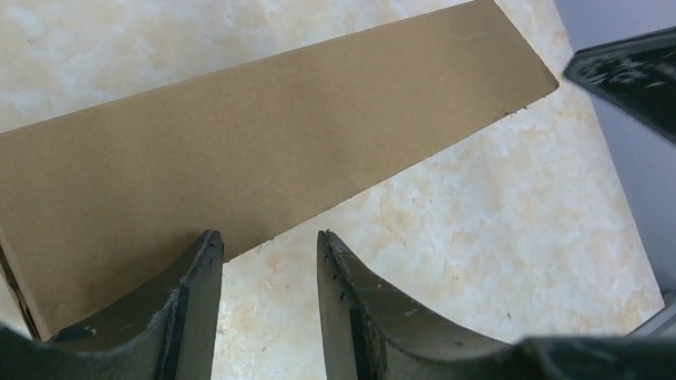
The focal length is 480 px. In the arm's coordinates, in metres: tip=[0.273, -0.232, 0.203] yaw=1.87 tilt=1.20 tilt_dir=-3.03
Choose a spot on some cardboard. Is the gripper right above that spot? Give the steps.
Cardboard: at (234, 151)
Going straight down, the gripper lands at: (256, 247)
Error right in the image ≈ -0.009 m
Error up in the image ≈ 0.032 m
Image right, in the arm's axes = (cos(yaw), sin(yaw)) = (cos(1.87), sin(1.87)) = (-0.295, 0.956)
Image up, in the arm's axes = (-sin(yaw), cos(yaw)) = (-0.956, -0.295)
Move = error right · image right + error up · image up = -0.009 · (-0.295, 0.956) + 0.032 · (-0.956, -0.295) = (-0.028, -0.018) m
Target = tip + move = (0.273, -0.232) + (-0.028, -0.018) = (0.245, -0.250) m
Length of the move = √((-0.028)² + (-0.018)²) = 0.033 m
Lined up (within 0.02 m)? 0.033 ≥ 0.02, so no
